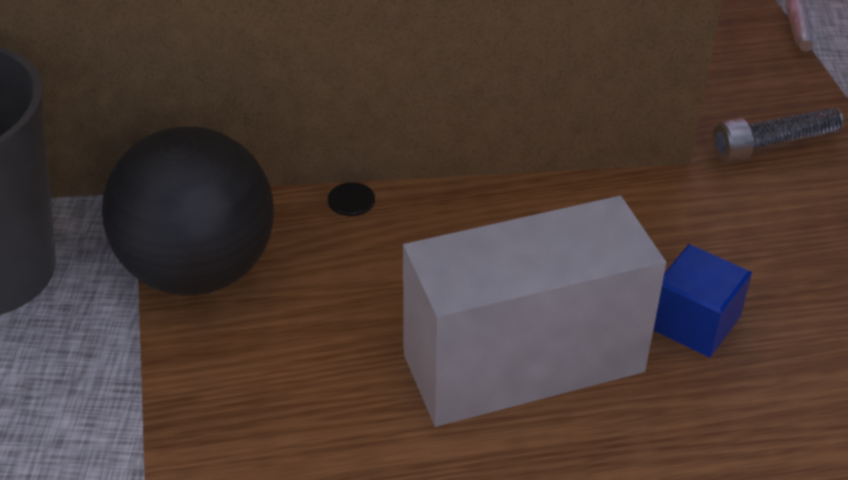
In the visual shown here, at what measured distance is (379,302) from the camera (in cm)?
50.1

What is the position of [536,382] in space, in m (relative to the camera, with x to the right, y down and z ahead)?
(0.041, 0.052, 0.457)

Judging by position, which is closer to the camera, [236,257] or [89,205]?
[236,257]

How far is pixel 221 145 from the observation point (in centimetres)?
47.4

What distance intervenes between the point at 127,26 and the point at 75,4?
0.02 m

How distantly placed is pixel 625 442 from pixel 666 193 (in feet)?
0.47

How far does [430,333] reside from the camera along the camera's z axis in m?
0.43

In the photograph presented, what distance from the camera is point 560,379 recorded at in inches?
18.14

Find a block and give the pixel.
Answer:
(529, 308)

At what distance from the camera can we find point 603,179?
1.832ft

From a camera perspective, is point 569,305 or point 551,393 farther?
point 551,393

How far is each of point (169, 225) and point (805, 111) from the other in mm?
314

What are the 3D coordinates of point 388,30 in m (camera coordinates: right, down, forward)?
(-0.014, -0.085, 0.503)

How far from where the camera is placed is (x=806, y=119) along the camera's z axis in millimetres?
568

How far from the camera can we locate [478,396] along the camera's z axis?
0.45m

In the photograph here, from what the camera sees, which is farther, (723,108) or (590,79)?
(723,108)

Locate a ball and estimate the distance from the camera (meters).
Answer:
(188, 210), 0.458 meters

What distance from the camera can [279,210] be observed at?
542mm

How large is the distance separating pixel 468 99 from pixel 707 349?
14.6 cm
